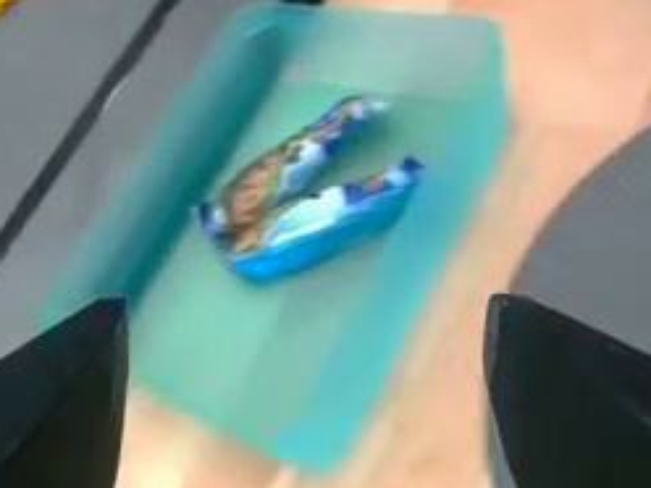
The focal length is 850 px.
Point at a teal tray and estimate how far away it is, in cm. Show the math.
Location: (266, 358)
Edge pixels: (180, 409), (402, 13)
Span in pixels = sqrt((402 - 180)^2 + (409 - 13)^2) = 454 px
True span ≈ 25.9 cm
Distance = focal length * true span / span in pixels = 850 * 25.9 / 454 = 48.5 cm
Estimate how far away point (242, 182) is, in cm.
52.4
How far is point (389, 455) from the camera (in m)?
0.41
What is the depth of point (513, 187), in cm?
46.1
